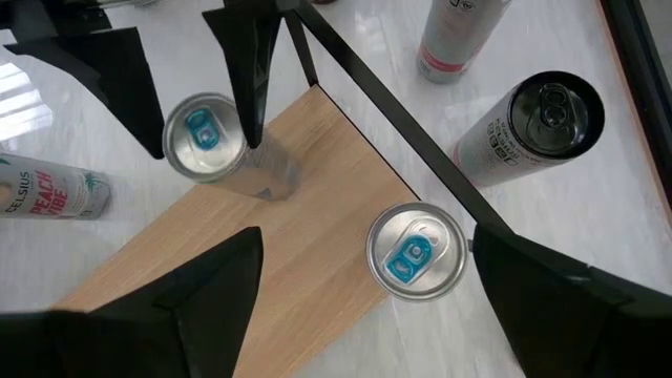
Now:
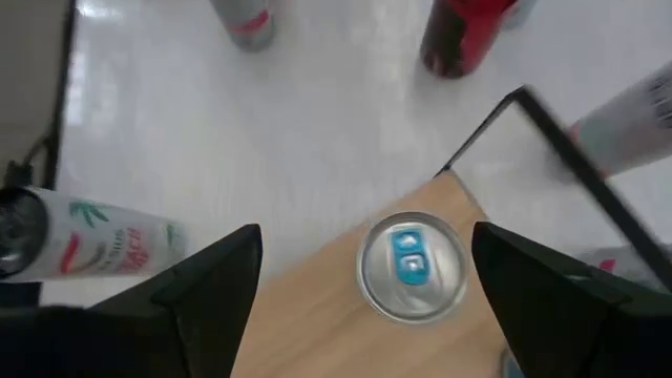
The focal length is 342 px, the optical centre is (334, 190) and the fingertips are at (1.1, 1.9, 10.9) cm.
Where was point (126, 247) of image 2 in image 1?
[36, 187]
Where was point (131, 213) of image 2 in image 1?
[39, 162]
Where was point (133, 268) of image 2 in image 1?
[51, 208]
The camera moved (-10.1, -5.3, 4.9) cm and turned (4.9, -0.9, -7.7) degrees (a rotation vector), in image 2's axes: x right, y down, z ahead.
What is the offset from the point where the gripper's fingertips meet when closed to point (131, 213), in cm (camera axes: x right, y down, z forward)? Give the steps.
Same point in image 1: (39, 162)
Lens distortion: small
With the camera's turn undone = (39, 162) rotated by (-4.9, 0.9, 7.7) degrees = (55, 153)
Disparity in x = 55 - 131 = -76 px
Pixels from centre = 55 - 334 = -279 px
Depth = (focal length · move right - pixels from centre · move ahead) / disparity = (342 · (-10.1) - (-279) · 4.9) / (-76) = (-3454.2 - (-1367.1)) / (-76) = -2087.1 / (-76) = 27.5 cm
Right of the camera = (x - centre x) · depth / focal length = (131 - 334) · 27.5 / 342 = -16.3 cm
Down from the camera = (y - centre y) · depth / focal length = (213 - 190) · 27.5 / 342 = 1.8 cm
From the fingertips = (right, down, depth) - fingertips = (-16.3, 1.8, 27.5) - (1.1, 1.9, 10.9) = (-17.4, -0.1, 16.6) cm
Between the fingers? no
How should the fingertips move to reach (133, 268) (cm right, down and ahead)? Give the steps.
Same point in image 1: (51, 208)
Lens distortion: small
With the camera's turn undone = (51, 208) rotated by (-4.9, 0.9, 7.7) degrees = (57, 199)
Disparity in x = 57 - 133 = -76 px
Pixels from centre = 57 - 334 = -277 px
Depth = (focal length · move right - pixels from centre · move ahead) / disparity = (342 · (-10.1) - (-277) · 4.9) / (-76) = (-3454.2 - (-1357.3)) / (-76) = -2096.9 / (-76) = 27.6 cm
Right of the camera ≈ -16.4 cm
Down from the camera ≈ 6.4 cm
From the fingertips = (right, down, depth) - fingertips = (-16.4, 6.4, 27.6) - (1.1, 1.9, 10.9) = (-17.5, 4.5, 16.7) cm
Between the fingers? no
